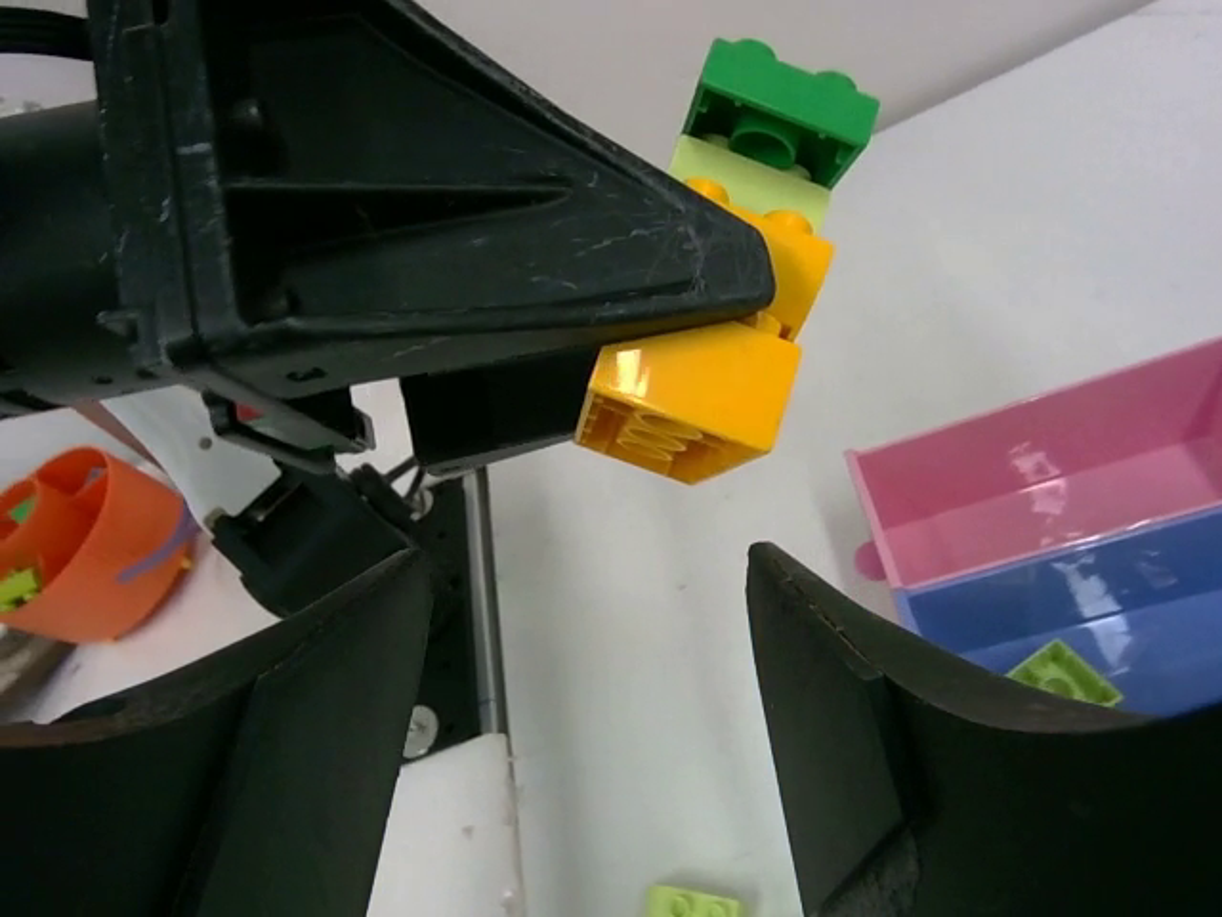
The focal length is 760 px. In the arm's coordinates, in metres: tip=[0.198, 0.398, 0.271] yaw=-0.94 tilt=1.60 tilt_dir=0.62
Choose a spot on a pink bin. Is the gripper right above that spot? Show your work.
Pink bin: at (1114, 453)
Spot straight below the gripper: (588, 561)
Gap right in the picture ≈ 0.177 m
Gap up in the picture ≈ 0.158 m
Picture right, in the arm's axes = (cos(yaw), sin(yaw)) = (cos(-0.94), sin(-0.94)) = (0.590, -0.808)
Picture up, in the arm's axes = (-sin(yaw), cos(yaw)) = (0.808, 0.590)
Move = gap right * picture right + gap up * picture up = 0.177 * (0.590, -0.808) + 0.158 * (0.808, 0.590) = (0.232, -0.050) m
Goal = tip + move = (0.198, 0.398) + (0.232, -0.050) = (0.430, 0.348) m
Length of the move = sqrt(0.232^2 + (-0.050)^2) = 0.237 m
Lined up (within 0.02 m)? 0.237 >= 0.02, so no
